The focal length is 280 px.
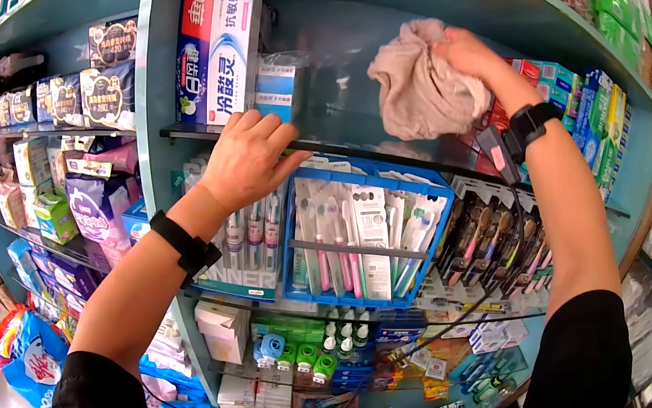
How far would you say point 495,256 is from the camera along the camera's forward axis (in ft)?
1.595

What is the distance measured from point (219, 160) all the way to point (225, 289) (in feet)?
0.835

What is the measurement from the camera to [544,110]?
200 mm

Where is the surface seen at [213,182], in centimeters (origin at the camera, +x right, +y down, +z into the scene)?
(-12.1, -2.3, 28.3)

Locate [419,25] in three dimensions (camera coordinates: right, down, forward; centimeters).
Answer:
(14.0, -25.6, 32.8)

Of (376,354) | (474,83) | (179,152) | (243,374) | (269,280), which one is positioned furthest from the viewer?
(376,354)

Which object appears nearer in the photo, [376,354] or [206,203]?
[206,203]

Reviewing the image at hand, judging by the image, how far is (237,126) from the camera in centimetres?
27.9

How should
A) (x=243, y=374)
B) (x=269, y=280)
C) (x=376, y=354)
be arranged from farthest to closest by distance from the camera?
1. (x=376, y=354)
2. (x=243, y=374)
3. (x=269, y=280)

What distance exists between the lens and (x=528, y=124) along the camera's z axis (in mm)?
211

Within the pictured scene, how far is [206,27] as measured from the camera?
0.275m

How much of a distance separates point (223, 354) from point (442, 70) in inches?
27.77

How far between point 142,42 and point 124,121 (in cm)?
11.1

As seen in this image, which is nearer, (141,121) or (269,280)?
(141,121)

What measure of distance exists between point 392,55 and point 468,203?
295 millimetres

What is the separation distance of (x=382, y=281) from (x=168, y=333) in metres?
0.426

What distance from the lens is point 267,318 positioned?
646 millimetres

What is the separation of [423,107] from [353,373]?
74.4 centimetres

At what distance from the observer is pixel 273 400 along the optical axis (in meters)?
0.605

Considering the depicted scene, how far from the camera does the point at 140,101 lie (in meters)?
0.252

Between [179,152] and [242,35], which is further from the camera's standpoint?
[179,152]

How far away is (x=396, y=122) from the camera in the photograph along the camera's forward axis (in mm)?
379

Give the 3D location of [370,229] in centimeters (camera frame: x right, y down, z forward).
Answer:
(6.7, 3.8, 41.3)
